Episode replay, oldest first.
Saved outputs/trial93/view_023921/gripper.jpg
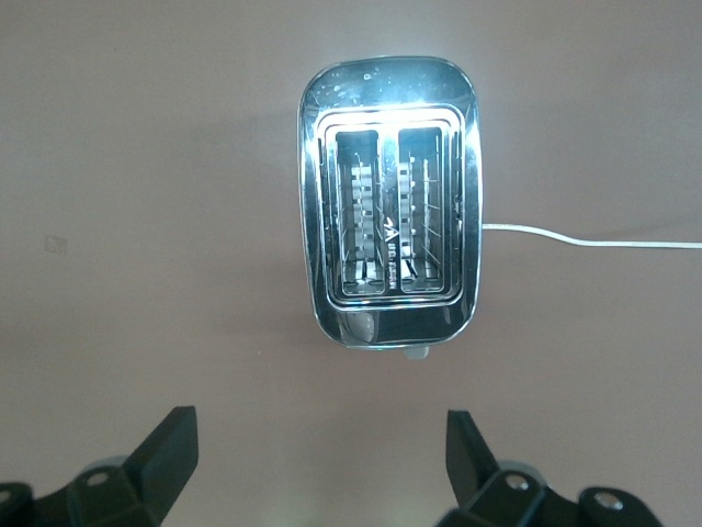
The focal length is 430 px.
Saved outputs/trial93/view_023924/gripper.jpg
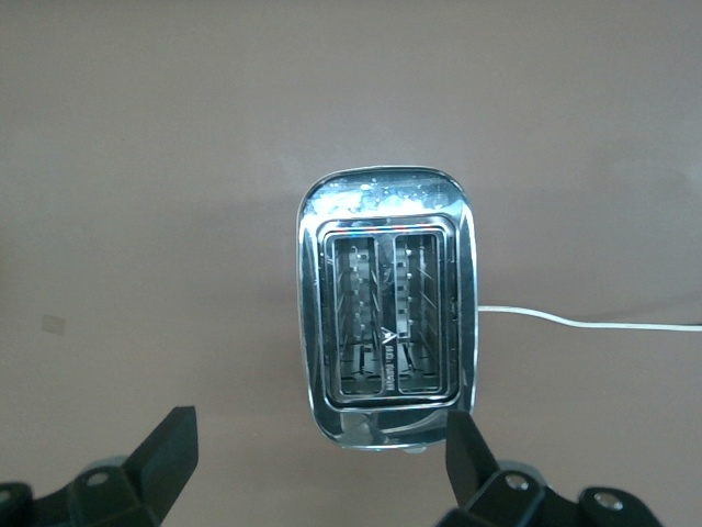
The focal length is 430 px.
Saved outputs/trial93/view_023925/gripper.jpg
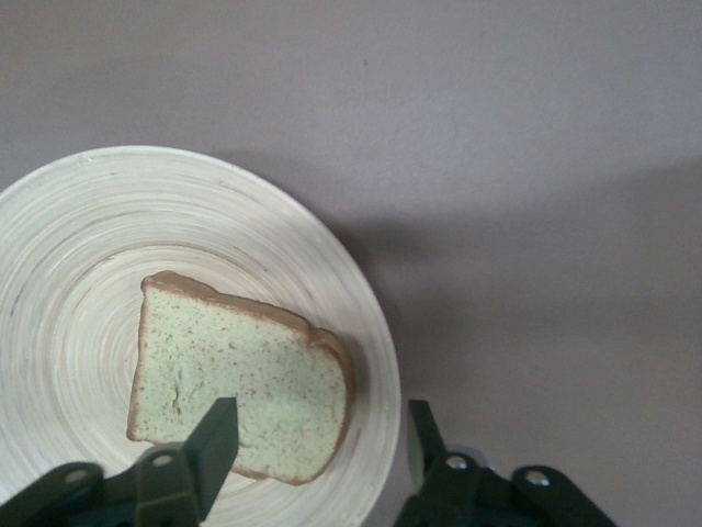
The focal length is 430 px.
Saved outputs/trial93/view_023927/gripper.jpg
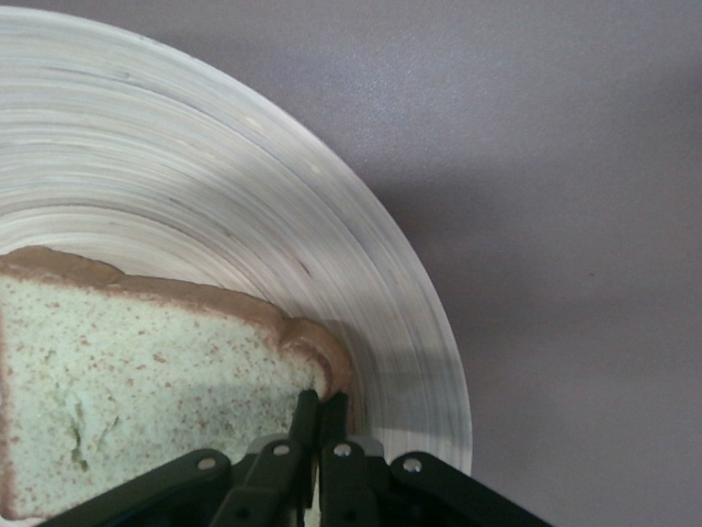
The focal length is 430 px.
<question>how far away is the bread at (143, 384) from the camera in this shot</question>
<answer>15.2 cm</answer>
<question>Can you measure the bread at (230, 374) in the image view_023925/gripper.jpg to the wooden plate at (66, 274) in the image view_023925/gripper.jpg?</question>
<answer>12.2 cm</answer>
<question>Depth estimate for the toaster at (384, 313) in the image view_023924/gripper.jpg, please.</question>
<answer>36.9 cm</answer>
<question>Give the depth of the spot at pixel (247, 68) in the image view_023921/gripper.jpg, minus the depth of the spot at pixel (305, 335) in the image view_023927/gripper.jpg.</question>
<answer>36.3 cm</answer>
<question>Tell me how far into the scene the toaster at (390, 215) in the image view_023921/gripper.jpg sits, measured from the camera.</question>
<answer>36.4 cm</answer>
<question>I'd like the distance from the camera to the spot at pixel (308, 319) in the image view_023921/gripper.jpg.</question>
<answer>56.9 cm</answer>
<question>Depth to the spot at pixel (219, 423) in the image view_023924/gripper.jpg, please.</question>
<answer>56.5 cm</answer>
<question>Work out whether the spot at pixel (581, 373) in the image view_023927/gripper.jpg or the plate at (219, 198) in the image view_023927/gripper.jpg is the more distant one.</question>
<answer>The spot at pixel (581, 373) in the image view_023927/gripper.jpg</answer>
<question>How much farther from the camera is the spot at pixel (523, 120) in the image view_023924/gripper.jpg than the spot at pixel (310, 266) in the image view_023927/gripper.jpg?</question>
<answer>37.4 cm</answer>
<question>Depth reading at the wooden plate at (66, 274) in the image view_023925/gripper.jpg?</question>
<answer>26.6 cm</answer>
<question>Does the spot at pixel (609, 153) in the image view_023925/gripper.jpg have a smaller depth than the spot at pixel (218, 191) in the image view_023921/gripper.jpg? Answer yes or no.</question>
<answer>Yes</answer>
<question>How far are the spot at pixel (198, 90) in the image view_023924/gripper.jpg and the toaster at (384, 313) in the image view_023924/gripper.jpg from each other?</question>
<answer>37.5 cm</answer>
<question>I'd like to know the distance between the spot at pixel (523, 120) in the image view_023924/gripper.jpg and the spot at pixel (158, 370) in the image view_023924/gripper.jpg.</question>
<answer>56.8 cm</answer>
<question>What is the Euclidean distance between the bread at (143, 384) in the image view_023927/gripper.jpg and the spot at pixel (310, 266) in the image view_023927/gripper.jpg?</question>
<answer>7.4 cm</answer>
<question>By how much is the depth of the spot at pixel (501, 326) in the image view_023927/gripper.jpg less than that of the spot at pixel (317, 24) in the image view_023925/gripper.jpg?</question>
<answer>7.5 cm</answer>
